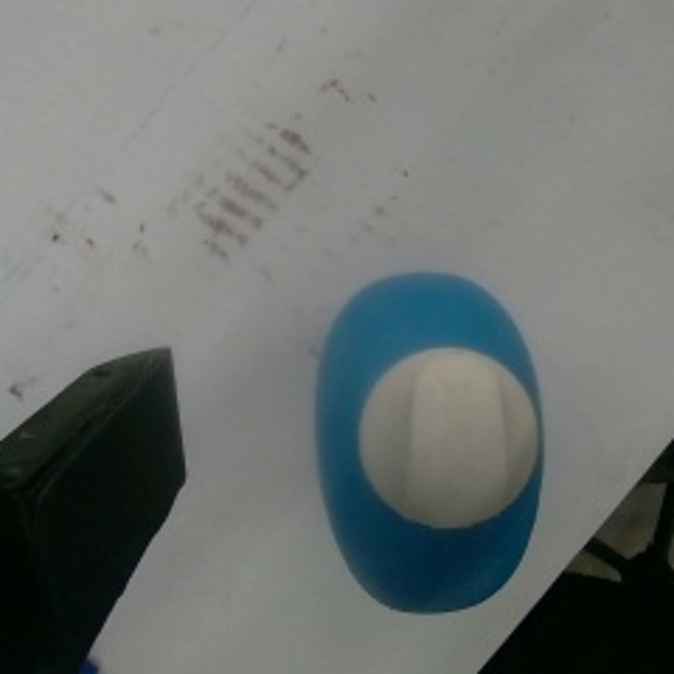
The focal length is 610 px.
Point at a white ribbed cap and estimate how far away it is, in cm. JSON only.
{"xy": [450, 433], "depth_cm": 10.2}
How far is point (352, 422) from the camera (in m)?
0.121
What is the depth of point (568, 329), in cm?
30.5
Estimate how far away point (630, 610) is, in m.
0.445
